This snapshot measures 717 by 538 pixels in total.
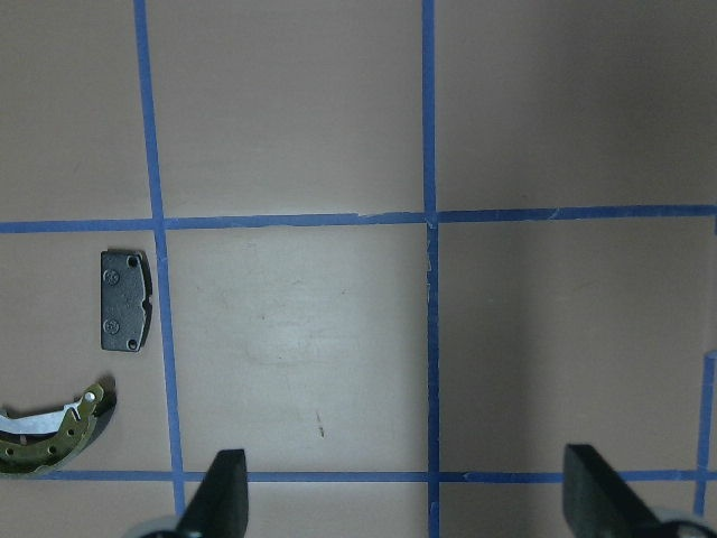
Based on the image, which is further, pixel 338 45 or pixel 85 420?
pixel 85 420

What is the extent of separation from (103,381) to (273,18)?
0.35 m

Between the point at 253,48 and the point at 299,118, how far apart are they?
0.07m

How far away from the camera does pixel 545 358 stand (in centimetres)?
46.2

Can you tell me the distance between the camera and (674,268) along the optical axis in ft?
1.46

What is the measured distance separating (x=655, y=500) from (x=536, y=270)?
0.24 metres

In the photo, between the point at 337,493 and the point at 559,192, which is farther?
the point at 337,493

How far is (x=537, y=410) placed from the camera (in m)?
0.47

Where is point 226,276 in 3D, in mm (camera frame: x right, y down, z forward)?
(-124, 7, 461)

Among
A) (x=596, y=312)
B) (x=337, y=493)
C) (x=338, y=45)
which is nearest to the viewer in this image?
(x=338, y=45)

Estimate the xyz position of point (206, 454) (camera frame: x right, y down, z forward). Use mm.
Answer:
(-150, 173, 488)

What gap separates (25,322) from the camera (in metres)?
0.47

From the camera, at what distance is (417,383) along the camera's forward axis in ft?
1.54

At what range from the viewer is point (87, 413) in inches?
18.05

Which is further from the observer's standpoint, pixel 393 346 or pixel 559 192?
pixel 393 346

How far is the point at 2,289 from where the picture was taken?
46.9cm

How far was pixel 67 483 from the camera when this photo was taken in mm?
500

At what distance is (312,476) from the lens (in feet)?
1.60

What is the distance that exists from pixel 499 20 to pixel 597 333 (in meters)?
0.27

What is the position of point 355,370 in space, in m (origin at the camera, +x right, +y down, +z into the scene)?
(-0.011, 0.092, 0.471)

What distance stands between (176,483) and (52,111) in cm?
35.1

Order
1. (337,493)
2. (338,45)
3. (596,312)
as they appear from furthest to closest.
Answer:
(337,493), (596,312), (338,45)

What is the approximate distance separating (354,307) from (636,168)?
0.26m
